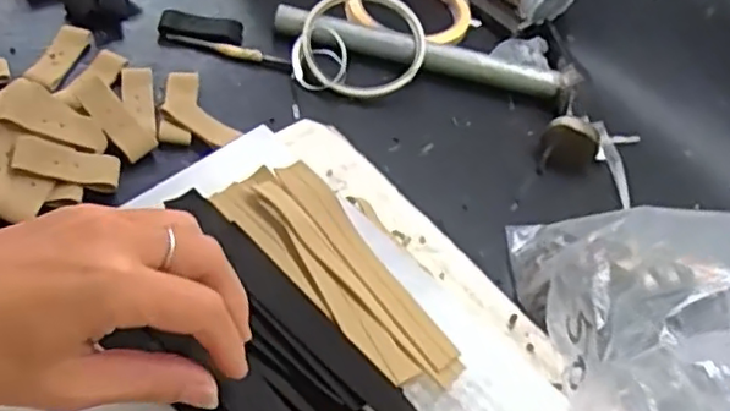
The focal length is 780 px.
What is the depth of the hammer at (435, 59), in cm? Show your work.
Edge pixels: (276, 16), (614, 142)
Real size parallel to the image plane ~ 25.2 cm
Size in pixels = sqrt((614 - 276)**2 + (142 - 16)**2) = 361 px
Depth = focal length * real size / size in pixels = 780 * 25.2 / 361 = 54.4 cm
